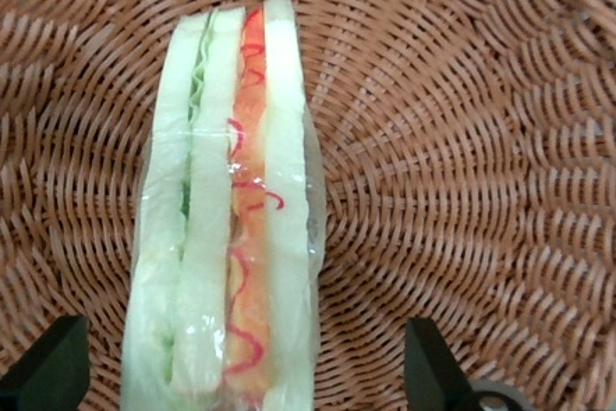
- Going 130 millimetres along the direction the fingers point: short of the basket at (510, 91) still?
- No.
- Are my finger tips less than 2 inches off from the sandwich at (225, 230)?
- Yes.
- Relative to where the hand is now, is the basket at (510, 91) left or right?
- Right.
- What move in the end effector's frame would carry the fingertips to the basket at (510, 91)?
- Right: 108 millimetres; up: 67 millimetres; forward: 81 millimetres.
